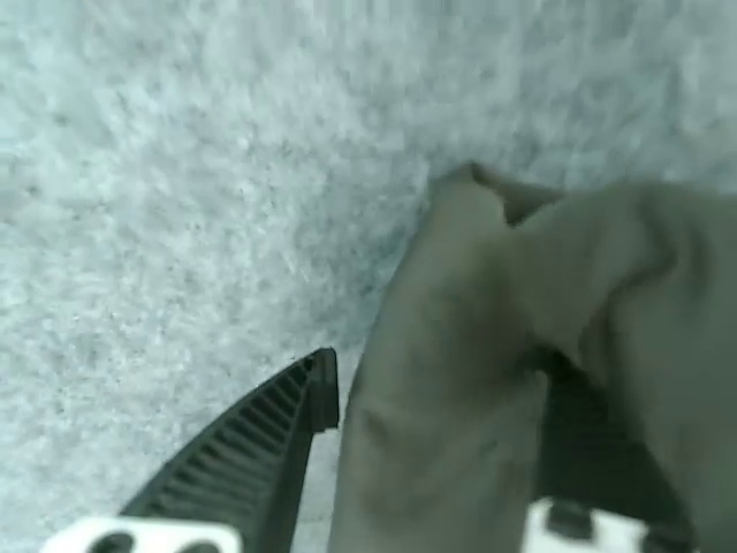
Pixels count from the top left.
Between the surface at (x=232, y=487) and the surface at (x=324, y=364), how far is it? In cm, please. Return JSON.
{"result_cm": 4}
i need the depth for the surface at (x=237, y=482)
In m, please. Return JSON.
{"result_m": 0.09}
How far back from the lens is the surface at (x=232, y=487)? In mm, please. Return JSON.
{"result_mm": 86}
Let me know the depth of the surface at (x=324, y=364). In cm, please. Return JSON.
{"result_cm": 12}
